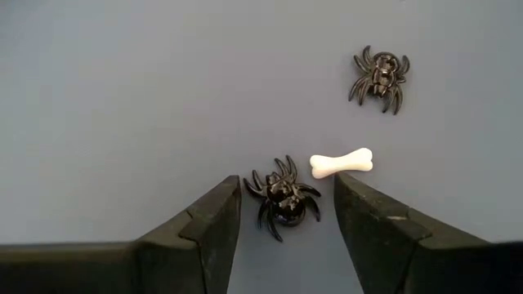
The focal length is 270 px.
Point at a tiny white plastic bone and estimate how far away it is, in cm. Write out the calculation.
Location: (355, 162)
Opposite edges: (312, 167), (371, 158)
Size in pixels = √((371 - 312)² + (167 - 158)²) = 60 px
True size ≈ 2.4 cm
Depth = focal length × true size / size in pixels = 270 × 2.4 / 60 = 10.8 cm
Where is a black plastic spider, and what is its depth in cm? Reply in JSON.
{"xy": [283, 194], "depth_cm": 10.7}
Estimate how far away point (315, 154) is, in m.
0.111
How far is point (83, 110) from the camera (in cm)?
11.8
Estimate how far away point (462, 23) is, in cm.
12.3
